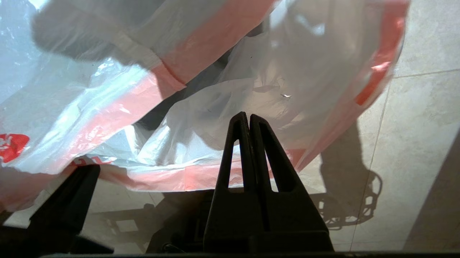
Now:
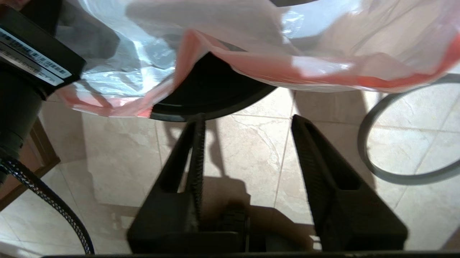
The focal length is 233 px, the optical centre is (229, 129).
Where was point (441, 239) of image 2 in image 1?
[426, 185]
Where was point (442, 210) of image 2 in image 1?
[419, 157]
